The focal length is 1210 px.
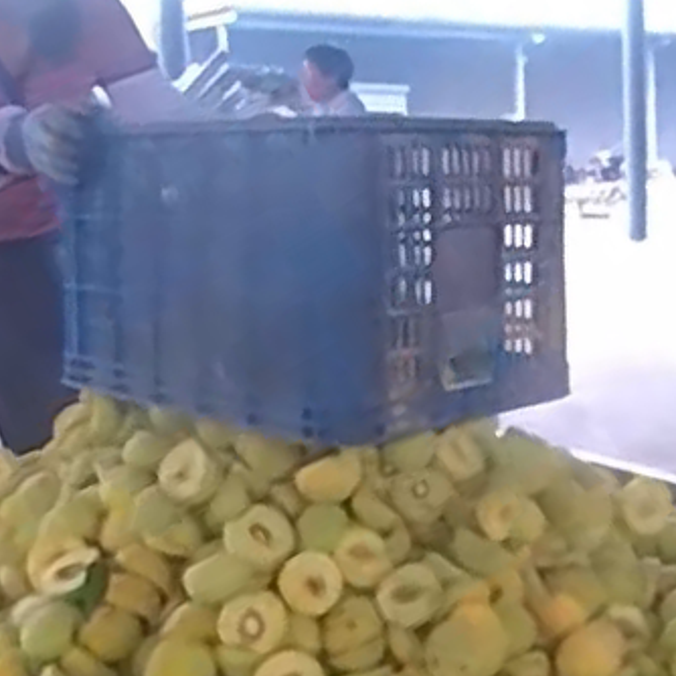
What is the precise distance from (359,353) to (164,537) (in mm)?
264

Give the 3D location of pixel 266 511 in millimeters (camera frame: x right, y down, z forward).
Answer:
(-67, 166, 1198)

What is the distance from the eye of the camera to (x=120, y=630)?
1204mm

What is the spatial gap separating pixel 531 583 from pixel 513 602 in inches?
1.84

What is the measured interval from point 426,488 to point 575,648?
0.729 ft

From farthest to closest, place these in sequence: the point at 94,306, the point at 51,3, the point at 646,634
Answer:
the point at 51,3, the point at 94,306, the point at 646,634

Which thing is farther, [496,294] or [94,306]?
[94,306]

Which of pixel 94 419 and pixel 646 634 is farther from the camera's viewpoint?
pixel 94 419

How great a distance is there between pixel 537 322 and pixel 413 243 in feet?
0.757

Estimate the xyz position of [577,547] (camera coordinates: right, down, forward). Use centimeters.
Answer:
(26.6, 23.1, 133.9)

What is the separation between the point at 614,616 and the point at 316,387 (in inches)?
15.23

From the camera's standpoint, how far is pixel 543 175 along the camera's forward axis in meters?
1.345

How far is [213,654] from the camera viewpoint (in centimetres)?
115.3

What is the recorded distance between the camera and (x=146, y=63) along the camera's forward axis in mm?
2003

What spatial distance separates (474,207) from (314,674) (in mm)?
496

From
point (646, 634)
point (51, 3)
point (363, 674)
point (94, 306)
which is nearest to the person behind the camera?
point (363, 674)

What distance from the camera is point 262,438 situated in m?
1.296

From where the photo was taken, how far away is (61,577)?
49.72 inches

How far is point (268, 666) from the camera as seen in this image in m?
1.135

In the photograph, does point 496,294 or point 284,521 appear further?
point 496,294

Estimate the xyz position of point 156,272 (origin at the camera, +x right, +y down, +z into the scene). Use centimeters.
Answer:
(-21.1, -7.9, 145.7)

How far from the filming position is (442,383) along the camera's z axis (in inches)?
50.39

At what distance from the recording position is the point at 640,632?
1251mm
